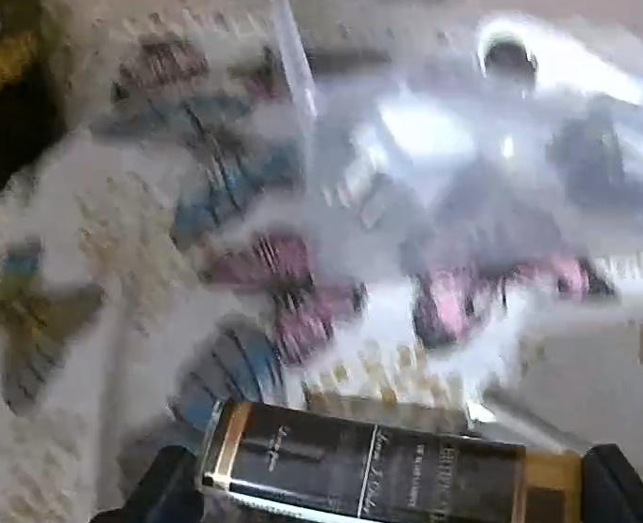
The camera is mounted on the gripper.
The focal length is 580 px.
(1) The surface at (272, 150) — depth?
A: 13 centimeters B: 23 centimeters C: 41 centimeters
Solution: B
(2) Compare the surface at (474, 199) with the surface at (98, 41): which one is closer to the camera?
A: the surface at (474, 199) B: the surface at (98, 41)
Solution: A
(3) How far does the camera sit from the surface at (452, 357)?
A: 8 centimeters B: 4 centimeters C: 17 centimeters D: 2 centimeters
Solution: C
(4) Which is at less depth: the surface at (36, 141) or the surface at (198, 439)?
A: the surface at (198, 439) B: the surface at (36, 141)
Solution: A
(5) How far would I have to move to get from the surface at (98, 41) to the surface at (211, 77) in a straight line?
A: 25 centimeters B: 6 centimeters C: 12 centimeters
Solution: B
